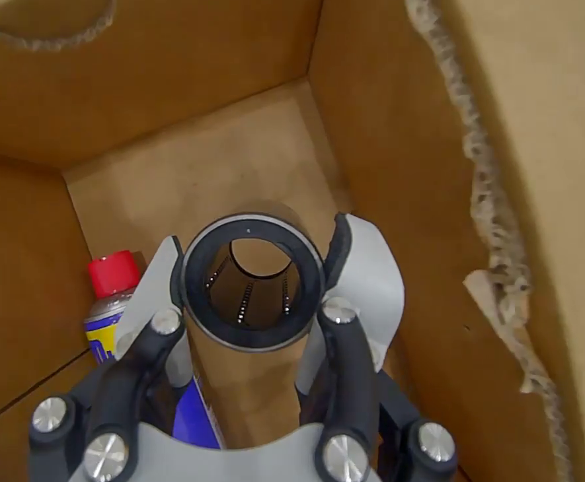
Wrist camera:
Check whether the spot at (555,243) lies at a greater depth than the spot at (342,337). yes
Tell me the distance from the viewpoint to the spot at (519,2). The spot at (519,2) sits about 9.6 cm away.
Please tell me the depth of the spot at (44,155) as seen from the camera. Around 19.2 cm.
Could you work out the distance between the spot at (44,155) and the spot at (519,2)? It comes to 25.9 cm.
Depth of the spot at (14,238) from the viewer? I'd say 16.4 cm.
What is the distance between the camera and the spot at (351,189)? About 24.5 cm.
